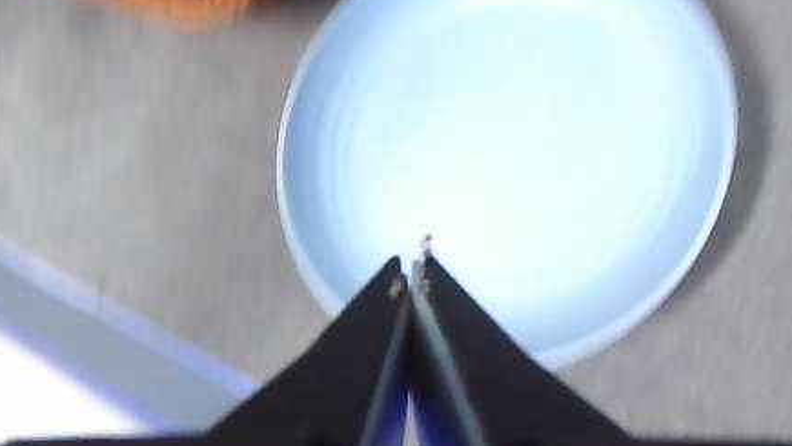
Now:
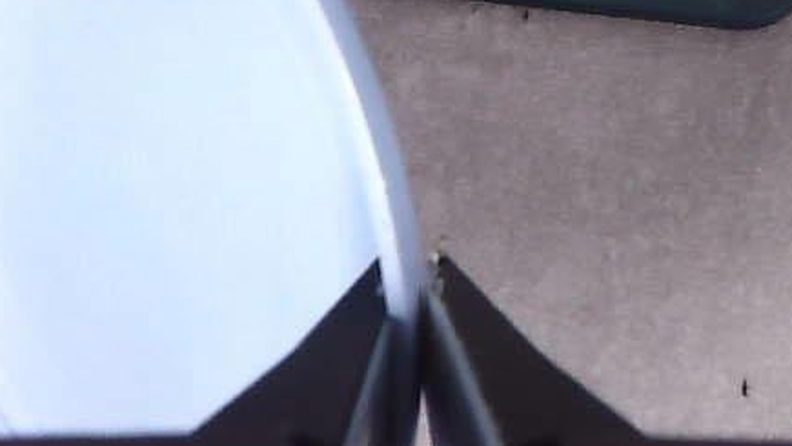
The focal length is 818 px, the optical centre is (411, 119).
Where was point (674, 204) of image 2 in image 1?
out of view
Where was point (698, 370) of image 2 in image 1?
out of view
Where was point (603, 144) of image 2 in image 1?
[741, 78]
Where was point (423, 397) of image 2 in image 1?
on the gripper
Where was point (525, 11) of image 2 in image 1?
out of view
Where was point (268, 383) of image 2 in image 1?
on the gripper
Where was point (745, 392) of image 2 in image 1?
out of view
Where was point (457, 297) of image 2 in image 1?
on the gripper
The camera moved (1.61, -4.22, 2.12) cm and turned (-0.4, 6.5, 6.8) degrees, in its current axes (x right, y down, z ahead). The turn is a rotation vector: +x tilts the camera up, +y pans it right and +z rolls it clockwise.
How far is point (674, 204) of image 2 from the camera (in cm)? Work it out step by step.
Same point in image 1: out of view, so can't triangulate
Depth by eye ≈ 31.1 cm
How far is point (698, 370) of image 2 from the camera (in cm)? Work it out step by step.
Same point in image 1: out of view, so can't triangulate
Depth by eye ≈ 29.3 cm
